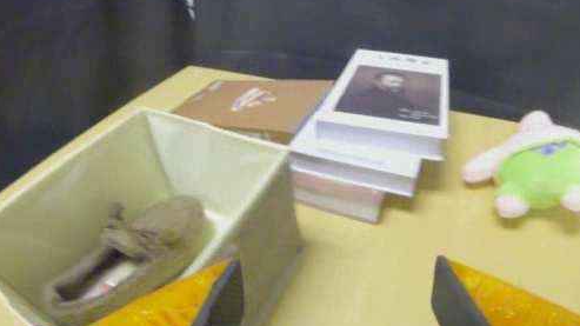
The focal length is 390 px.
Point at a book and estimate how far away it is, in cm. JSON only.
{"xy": [384, 110], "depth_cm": 50.5}
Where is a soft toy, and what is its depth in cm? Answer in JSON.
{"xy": [546, 163], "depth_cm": 43.0}
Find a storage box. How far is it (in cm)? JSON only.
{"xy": [159, 157], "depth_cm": 43.3}
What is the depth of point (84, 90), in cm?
75.0
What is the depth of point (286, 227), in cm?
36.9
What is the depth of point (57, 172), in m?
0.306
